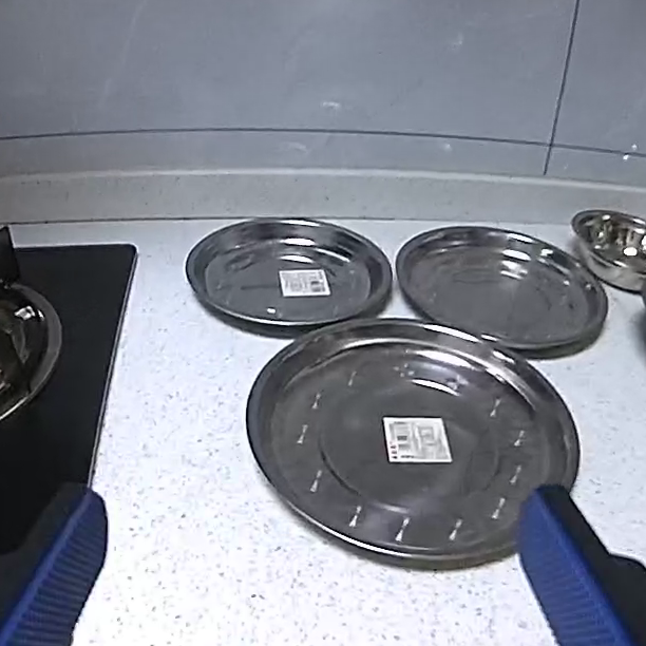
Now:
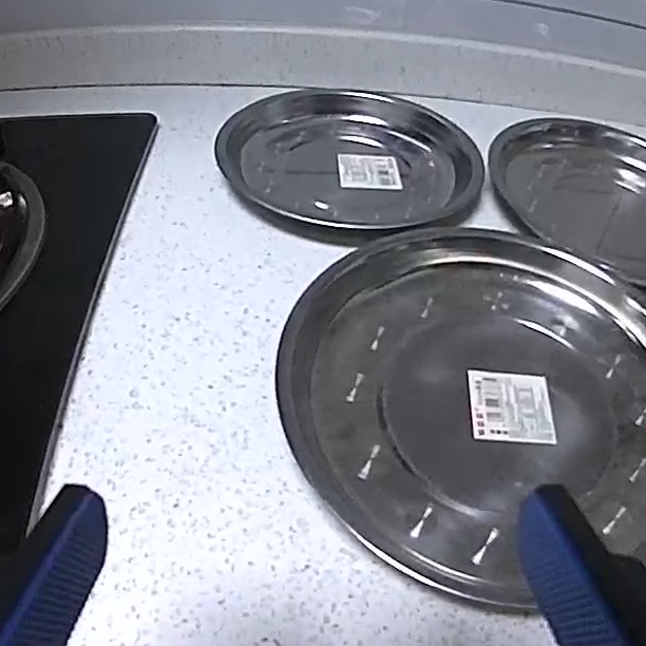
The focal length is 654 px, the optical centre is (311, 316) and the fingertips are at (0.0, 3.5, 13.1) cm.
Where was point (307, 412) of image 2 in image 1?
[270, 451]
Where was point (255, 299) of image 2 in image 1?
[226, 380]
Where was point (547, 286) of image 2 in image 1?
[441, 355]
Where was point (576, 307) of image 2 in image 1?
[464, 368]
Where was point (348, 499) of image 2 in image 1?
[304, 504]
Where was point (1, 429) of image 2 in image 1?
[49, 474]
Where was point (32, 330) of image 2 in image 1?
[60, 406]
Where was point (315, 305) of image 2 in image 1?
[268, 381]
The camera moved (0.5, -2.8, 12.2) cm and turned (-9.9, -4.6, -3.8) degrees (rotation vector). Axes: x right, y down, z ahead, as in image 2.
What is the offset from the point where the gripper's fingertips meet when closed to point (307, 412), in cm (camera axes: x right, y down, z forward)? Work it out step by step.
Match in image 1: (270, 451)
Lens distortion: small
With the camera's turn undone = (270, 451) rotated by (9.9, 4.6, 3.8) degrees = (318, 335)
Shift in y = 335 − 412 = -77 px
Pixels from centre = 335 − 316 = 19 px
Depth = (focal length × move down − pixels from centre × move ahead) ÷ shift = (654 × (-2.8) − 19 × 12.2) ÷ (-77) = (-1831.2 − 231.8) ÷ (-77) = -2063 ÷ (-77) = 26.8 cm
Right of the camera = (x − centre x) × depth ÷ focal length = (307 − 311) × 26.8 ÷ 654 = -0.2 cm
Down from the camera = (y − centre y) × depth ÷ focal length = (412 − 316) × 26.8 ÷ 654 = 3.9 cm
From the fingertips = (right, down, depth) − fingertips = (-0.2, 3.9, 26.8) − (0.0, 3.5, 13.1) = (-0.2, 0.4, 13.7) cm
Is that point where the fingertips would close? no
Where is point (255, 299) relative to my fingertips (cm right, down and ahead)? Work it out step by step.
Match in image 1: (226, 380)
Lens distortion: small
With the camera's turn undone = (226, 380) rotated by (9.9, 4.6, 3.8) degrees = (279, 263)
Shift in y = 263 − 299 = -36 px
Pixels from centre = 263 − 316 = -53 px
Depth = (focal length × move down − pixels from centre × move ahead) ÷ shift = (654 × (-2.8) − (-53) × 12.2) ÷ (-36) = (-1831.2 − (-646.6)) ÷ (-36) = -1184.6 ÷ (-36) = 32.9 cm
Right of the camera = (x − centre x) × depth ÷ focal length = (255 − 311) × 32.9 ÷ 654 = -2.8 cm
Down from the camera = (y − centre y) × depth ÷ focal length = (299 − 316) × 32.9 ÷ 654 = -0.9 cm
From the fingertips = (right, down, depth) − fingertips = (-2.8, -0.9, 32.9) − (0.0, 3.5, 13.1) = (-2.8, -4.4, 19.8) cm
Is that point where the fingertips would close? no
